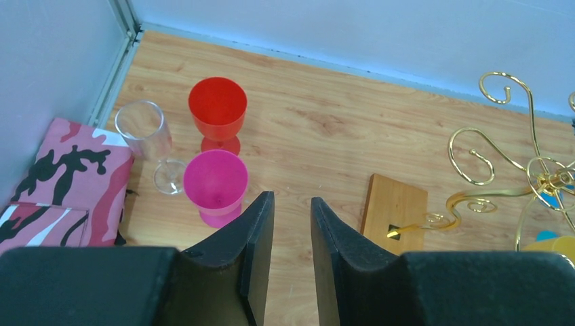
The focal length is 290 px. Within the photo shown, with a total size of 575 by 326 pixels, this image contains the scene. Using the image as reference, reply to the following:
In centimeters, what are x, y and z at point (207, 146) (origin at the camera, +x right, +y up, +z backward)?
(-16.4, 3.8, -56.0)

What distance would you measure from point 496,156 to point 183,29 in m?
0.792

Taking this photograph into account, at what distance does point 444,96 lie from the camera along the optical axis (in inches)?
28.67

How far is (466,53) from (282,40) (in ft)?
1.357

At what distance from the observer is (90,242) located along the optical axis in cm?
42.4

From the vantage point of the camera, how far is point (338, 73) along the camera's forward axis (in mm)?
693

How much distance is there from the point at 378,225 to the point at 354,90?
1.043 feet

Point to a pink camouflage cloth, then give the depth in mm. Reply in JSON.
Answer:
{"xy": [68, 183], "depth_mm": 435}

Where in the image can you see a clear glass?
(142,132)

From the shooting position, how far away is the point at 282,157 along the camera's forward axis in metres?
0.588

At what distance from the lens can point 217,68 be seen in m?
0.636

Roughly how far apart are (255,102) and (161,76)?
0.202m

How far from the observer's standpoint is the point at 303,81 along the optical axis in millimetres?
666

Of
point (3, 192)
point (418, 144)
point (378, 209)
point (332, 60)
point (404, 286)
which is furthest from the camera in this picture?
point (332, 60)

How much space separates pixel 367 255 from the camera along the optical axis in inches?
3.05

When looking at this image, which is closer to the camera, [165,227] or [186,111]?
[165,227]

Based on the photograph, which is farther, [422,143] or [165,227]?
[422,143]

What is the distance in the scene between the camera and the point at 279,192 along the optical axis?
56.0 cm

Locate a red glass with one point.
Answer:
(217, 109)

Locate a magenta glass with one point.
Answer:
(215, 183)

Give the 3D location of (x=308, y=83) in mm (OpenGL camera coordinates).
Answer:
(37, 188, -667)
